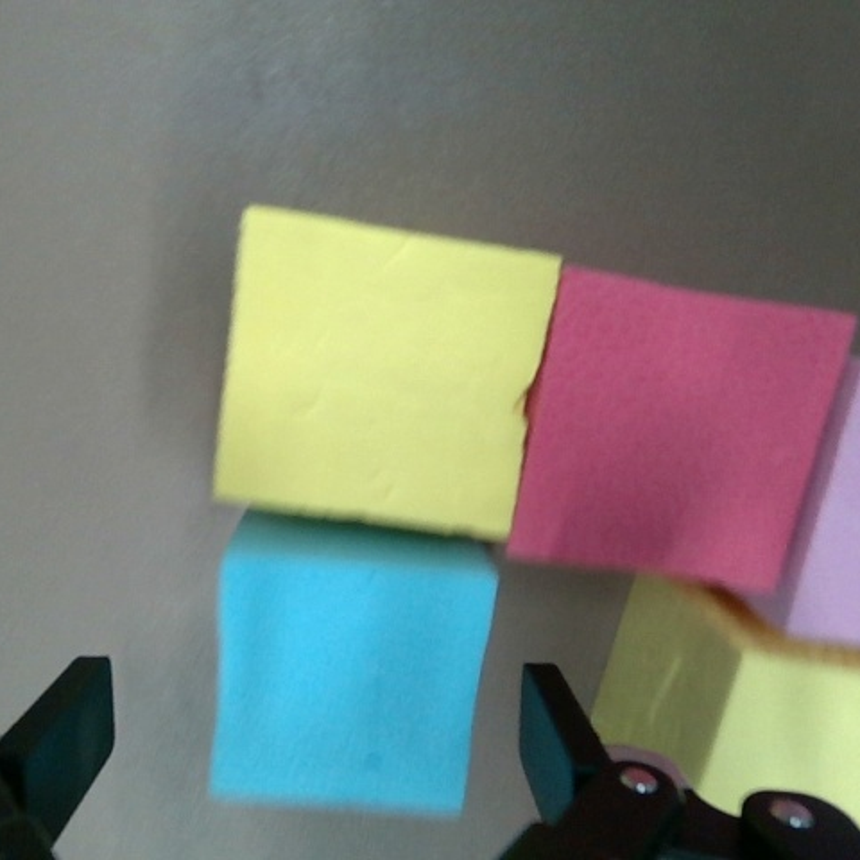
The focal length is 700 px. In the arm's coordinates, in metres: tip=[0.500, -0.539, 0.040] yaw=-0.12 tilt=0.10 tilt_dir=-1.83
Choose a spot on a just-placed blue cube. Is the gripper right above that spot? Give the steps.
Just-placed blue cube: pixel (348, 672)
Where the gripper would land: (318, 700)
Offset right in the image ≈ 0.008 m
Offset up in the image ≈ 0.015 m
Image right, in the arm's axes = (cos(yaw), sin(yaw)) = (cos(-0.12), sin(-0.12)) = (0.993, -0.120)
Image up, in the arm's axes = (-sin(yaw), cos(yaw)) = (0.120, 0.993)
Move = offset right × image right + offset up × image up = 0.008 × (0.993, -0.120) + 0.015 × (0.120, 0.993) = (0.010, 0.014) m
Goal = tip + move = (0.500, -0.539) + (0.010, 0.014) = (0.510, -0.525) m
Distance to move = √(0.010² + 0.014²) = 0.017 m
Lined up (within 0.02 m)? 0.017 < 0.02, so yes
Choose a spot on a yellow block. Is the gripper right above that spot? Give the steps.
Yellow block: pixel (769, 735)
Where the gripper would land: (318, 700)
Offset right in the image ≈ 0.102 m
Offset up in the image ≈ -0.005 m
Image right, in the arm's axes = (cos(yaw), sin(yaw)) = (cos(-0.12), sin(-0.12)) = (0.993, -0.120)
Image up, in the arm's axes = (-sin(yaw), cos(yaw)) = (0.120, 0.993)
Move = offset right × image right + offset up × image up = 0.102 × (0.993, -0.120) + (-0.005) × (0.120, 0.993) = (0.101, -0.017) m
Goal = tip + move = (0.500, -0.539) + (0.101, -0.017) = (0.601, -0.556) m
Distance to move = √(0.101² + (-0.017)²) = 0.102 m
Lined up (within 0.02 m)? 0.102 ≥ 0.02, so no
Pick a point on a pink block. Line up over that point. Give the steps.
Pink block: pixel (685, 427)
Where the gripper would land: (318, 700)
Offset right in the image ≈ 0.078 m
Offset up in the image ≈ 0.067 m
Image right, in the arm's axes = (cos(yaw), sin(yaw)) = (cos(-0.12), sin(-0.12)) = (0.993, -0.120)
Image up, in the arm's axes = (-sin(yaw), cos(yaw)) = (0.120, 0.993)
Move = offset right × image right + offset up × image up = 0.078 × (0.993, -0.120) + 0.067 × (0.120, 0.993) = (0.085, 0.057) m
Goal = tip + move = (0.500, -0.539) + (0.085, 0.057) = (0.585, -0.482) m
Distance to move = √(0.085² + 0.057²) = 0.102 m
Lined up to begin with (within 0.02 m)? 0.102 ≥ 0.02, so no
